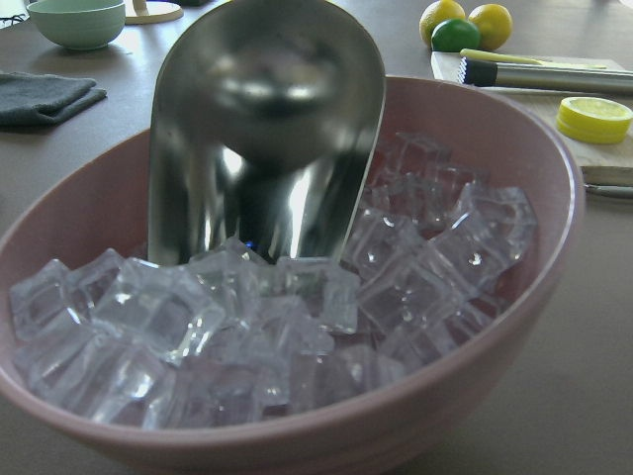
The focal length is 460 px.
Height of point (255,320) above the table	3.0 in.
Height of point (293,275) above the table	3.0 in.
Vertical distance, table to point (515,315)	4.1 in.
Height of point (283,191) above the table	3.5 in.
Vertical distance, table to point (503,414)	0.0 in.
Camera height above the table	7.2 in.
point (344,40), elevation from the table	5.4 in.
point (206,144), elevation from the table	4.1 in.
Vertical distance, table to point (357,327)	2.8 in.
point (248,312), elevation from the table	3.0 in.
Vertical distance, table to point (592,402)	0.0 in.
